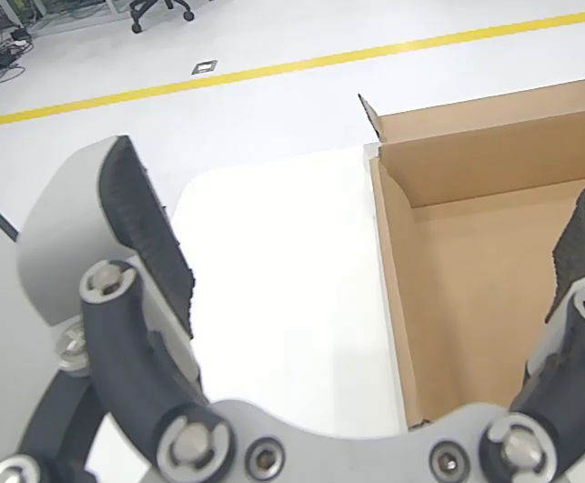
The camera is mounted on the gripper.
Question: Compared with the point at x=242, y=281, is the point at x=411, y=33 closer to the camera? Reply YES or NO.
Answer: NO.

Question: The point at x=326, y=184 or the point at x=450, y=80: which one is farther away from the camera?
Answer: The point at x=450, y=80 is further.

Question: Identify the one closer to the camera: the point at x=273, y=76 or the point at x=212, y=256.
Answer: The point at x=212, y=256 is the nearer one.

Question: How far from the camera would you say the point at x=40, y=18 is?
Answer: Somewhere near 11.5 feet.

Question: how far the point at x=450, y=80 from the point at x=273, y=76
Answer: It's about 2.7 feet.

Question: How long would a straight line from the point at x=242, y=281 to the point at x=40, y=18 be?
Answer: About 13.6 feet apart.

